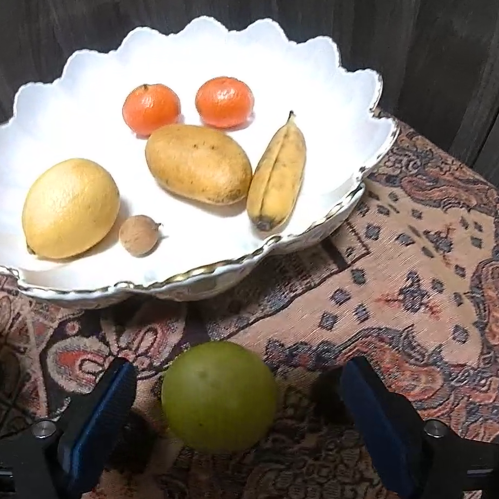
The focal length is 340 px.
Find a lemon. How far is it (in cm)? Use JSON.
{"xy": [72, 205], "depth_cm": 15.6}
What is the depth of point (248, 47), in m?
0.245
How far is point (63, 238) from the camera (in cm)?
15.9
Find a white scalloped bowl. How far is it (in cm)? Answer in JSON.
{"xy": [72, 117], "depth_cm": 24.3}
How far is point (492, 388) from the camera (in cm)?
13.6
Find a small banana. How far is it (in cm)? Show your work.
Position in the image: (277, 180)
Opposite edges: (257, 164), (302, 180)
Span in the image = √((302 − 257)² + (180 − 164)²) = 48 px
Actual span ≈ 2.6 cm
Distance from the camera = focal length × actual span / span in the image = 340 × 2.6 / 48 = 18.4 cm
